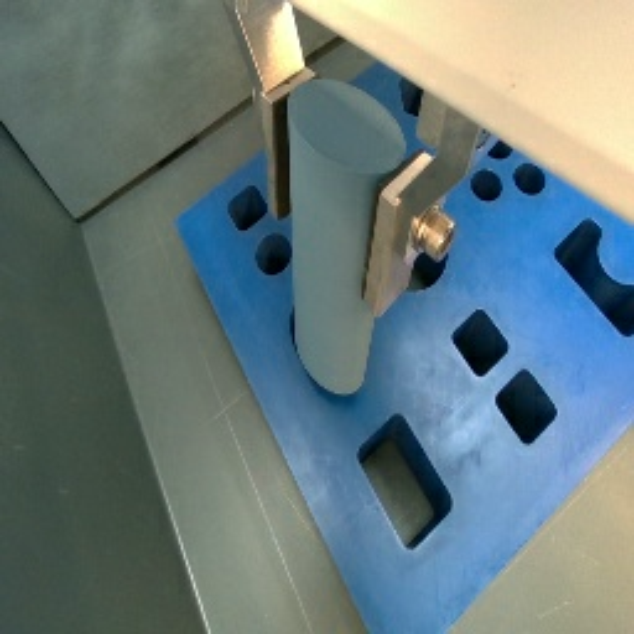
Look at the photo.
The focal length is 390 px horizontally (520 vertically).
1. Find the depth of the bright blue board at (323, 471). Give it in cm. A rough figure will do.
20 cm
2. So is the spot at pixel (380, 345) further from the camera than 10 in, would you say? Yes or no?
no
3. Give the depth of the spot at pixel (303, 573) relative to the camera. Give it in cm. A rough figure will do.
23 cm
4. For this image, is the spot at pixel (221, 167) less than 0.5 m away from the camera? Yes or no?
yes
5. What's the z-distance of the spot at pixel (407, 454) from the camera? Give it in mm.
226 mm
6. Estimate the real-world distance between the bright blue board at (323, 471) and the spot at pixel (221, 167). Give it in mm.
221 mm
